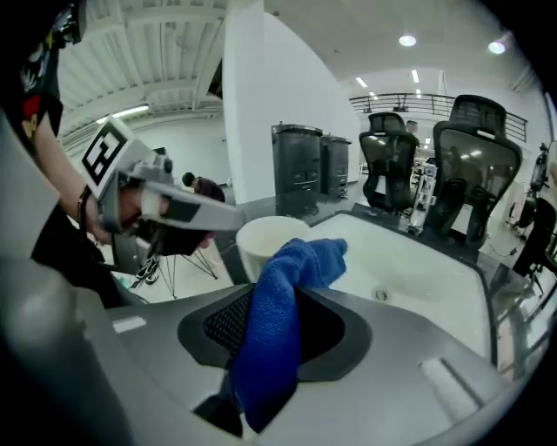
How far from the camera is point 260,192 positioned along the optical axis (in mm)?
911

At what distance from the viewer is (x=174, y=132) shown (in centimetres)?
240.7

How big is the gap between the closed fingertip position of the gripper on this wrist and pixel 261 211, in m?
0.327

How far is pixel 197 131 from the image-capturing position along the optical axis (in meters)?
2.741

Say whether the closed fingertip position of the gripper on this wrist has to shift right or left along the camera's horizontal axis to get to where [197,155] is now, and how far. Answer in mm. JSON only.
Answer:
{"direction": "left", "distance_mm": 2145}

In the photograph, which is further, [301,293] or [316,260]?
[316,260]

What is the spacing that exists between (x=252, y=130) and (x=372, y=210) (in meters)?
0.786

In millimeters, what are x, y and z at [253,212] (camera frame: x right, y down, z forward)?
(-78, -25, 410)

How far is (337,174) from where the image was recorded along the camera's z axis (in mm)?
1653

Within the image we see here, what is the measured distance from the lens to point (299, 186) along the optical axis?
4.117ft

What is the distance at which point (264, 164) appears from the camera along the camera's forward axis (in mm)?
854

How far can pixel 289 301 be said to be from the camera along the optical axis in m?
0.080

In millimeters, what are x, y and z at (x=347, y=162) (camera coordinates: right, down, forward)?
(1007, -851, 1690)

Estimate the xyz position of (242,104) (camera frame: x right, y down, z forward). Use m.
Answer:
(-0.214, -0.690, 0.616)

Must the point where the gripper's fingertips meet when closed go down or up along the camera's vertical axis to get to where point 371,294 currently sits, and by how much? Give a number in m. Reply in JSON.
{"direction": "down", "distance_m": 0.142}

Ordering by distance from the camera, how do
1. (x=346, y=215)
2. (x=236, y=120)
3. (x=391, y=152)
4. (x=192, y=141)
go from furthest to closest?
(x=192, y=141)
(x=391, y=152)
(x=236, y=120)
(x=346, y=215)

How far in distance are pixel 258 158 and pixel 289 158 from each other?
16.39 inches

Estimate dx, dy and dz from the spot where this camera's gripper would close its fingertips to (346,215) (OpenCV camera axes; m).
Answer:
(0.222, -0.070, 0.279)

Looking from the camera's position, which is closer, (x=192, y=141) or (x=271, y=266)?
(x=271, y=266)

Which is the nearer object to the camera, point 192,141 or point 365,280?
point 365,280

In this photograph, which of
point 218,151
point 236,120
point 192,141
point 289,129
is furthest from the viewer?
point 218,151

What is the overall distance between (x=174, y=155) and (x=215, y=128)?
1.307 meters

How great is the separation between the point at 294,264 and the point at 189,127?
13.711 ft

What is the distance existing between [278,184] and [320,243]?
116.3 cm

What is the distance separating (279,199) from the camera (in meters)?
0.523

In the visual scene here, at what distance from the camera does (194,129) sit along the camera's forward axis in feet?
8.752

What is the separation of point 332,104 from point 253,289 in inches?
124.34
